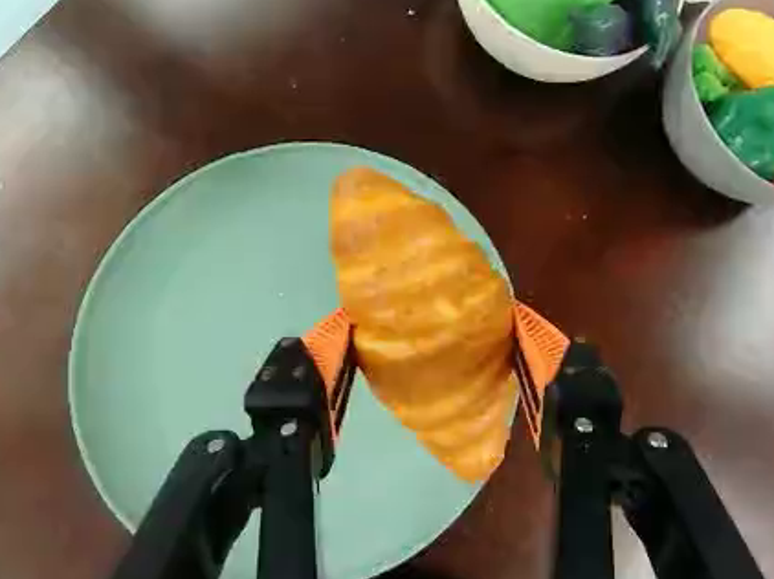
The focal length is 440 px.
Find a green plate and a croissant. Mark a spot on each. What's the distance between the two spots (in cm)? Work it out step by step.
Green plate: at (219, 272), depth ≈ 27.3 cm
Croissant: at (426, 303), depth ≈ 15.8 cm
Gap across the image ≈ 13.1 cm
Depth gap = 27.3 − 15.8 = 11.5 cm
Straight-line distance = √(gap across the image² + depth gap²) = √(13.1² + 11.5²) = 17.4 cm
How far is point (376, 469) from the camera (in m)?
0.270
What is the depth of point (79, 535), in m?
0.234
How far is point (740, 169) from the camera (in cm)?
28.9
